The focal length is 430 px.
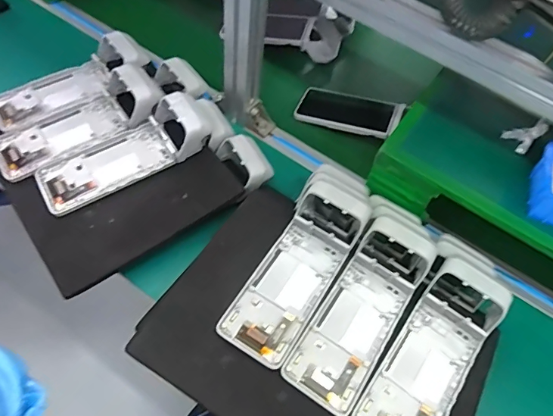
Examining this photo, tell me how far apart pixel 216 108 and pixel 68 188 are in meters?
0.239

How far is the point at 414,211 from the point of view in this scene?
595 millimetres

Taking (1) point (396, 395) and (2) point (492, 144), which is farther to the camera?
(2) point (492, 144)

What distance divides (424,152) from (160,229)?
0.356 meters

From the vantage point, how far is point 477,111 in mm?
610

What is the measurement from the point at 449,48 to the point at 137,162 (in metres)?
0.457

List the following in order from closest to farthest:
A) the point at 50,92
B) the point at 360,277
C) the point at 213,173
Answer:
the point at 360,277 < the point at 213,173 < the point at 50,92

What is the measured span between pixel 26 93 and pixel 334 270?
505mm

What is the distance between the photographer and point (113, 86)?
638mm

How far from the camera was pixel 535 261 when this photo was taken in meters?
0.621

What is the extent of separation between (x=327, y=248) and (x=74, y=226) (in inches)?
12.22

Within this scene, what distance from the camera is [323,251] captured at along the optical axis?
523 millimetres

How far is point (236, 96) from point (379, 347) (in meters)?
0.407

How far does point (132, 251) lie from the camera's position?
524mm

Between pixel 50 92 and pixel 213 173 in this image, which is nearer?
pixel 213 173

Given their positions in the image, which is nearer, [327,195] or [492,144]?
[327,195]

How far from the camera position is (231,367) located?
44.8 centimetres

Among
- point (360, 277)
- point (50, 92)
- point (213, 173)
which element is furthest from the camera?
point (50, 92)

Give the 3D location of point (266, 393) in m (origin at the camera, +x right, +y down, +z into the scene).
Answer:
(-0.010, 0.191, 0.441)

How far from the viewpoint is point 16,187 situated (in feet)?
1.844

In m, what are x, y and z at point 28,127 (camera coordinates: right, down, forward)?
(-0.337, -0.109, 0.599)

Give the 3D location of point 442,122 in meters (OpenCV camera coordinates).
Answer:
(0.235, -0.121, 0.594)

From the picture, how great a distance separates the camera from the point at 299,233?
1.745 feet
